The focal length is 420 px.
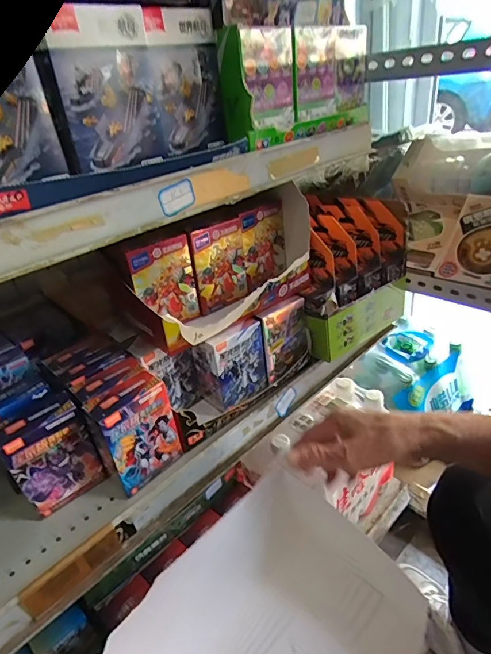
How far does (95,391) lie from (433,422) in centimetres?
31.1

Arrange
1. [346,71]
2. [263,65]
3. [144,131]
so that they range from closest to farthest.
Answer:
[144,131] < [263,65] < [346,71]

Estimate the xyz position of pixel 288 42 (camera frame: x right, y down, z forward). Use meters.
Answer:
(0.046, -0.307, 0.451)

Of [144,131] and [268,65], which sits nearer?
[144,131]

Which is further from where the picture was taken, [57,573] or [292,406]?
[292,406]

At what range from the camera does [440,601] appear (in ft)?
2.27

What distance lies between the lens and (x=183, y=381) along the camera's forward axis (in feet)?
1.71

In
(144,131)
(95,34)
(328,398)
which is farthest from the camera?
(328,398)

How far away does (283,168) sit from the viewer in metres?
0.49

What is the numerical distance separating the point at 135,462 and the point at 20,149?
0.30m

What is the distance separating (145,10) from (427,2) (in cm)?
73.9

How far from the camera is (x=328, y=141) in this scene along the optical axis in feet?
1.74

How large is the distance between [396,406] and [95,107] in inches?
31.05

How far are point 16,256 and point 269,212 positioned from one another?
31.7 centimetres

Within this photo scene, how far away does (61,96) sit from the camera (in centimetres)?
33.7

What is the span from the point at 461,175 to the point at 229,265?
431 mm

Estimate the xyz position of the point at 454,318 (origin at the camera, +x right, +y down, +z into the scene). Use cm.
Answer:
(41.7, -1.8, 83.3)

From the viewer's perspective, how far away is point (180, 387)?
51.9 centimetres

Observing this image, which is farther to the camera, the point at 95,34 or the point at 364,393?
the point at 364,393

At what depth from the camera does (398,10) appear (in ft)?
2.85

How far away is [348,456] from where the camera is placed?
13.51 inches

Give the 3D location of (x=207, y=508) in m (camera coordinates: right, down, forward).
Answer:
(-0.063, 0.305, 0.701)

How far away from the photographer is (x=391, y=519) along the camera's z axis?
0.81 m
